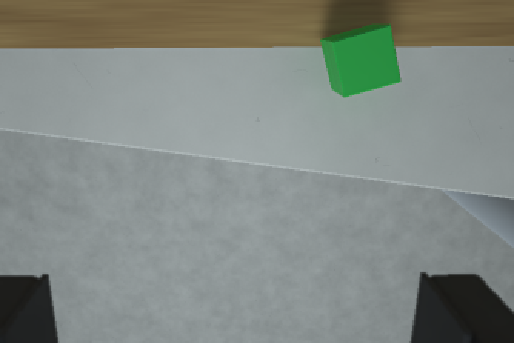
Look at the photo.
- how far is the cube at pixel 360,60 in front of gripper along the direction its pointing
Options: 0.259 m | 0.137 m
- 0.137 m
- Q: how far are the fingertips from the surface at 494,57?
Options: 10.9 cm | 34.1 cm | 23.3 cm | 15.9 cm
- 23.3 cm
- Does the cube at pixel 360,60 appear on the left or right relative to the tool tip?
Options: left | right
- right
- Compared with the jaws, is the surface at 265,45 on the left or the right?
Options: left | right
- right
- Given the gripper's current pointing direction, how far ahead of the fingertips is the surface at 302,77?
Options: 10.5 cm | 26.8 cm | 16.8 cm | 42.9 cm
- 16.8 cm
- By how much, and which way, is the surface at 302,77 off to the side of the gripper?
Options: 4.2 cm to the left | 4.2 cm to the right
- 4.2 cm to the right
